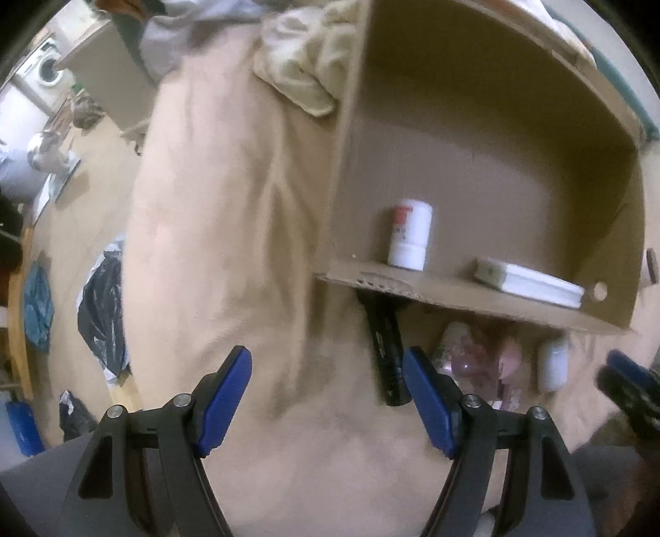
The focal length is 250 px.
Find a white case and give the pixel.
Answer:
[553,366]

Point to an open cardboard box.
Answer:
(615, 231)

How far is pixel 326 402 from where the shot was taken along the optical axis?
164mm

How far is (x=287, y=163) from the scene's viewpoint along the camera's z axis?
190 millimetres

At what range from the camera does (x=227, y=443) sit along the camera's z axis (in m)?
0.153

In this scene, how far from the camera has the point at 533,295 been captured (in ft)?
0.491

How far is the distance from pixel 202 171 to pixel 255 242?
0.292ft

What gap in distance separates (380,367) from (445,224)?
0.391ft

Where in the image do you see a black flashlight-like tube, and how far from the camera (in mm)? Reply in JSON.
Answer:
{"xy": [386, 351], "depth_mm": 167}

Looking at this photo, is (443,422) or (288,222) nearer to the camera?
(443,422)

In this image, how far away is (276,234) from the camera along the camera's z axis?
0.181m

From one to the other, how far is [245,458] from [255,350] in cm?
8.9

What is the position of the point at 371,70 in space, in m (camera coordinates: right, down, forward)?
(0.038, -0.182, 0.161)

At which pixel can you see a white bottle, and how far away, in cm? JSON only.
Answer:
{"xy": [408, 236], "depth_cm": 16.5}

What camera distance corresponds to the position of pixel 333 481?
0.500 ft

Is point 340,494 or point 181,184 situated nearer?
point 340,494

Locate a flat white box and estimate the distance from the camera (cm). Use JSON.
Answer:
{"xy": [532, 281], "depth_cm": 14.8}

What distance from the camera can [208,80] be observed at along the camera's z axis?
0.207 meters

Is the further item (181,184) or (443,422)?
(181,184)

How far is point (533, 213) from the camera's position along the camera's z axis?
175 millimetres

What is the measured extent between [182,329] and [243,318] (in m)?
0.052

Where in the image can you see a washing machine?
(45, 70)

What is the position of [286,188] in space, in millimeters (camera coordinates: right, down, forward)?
(-32, -72, 187)
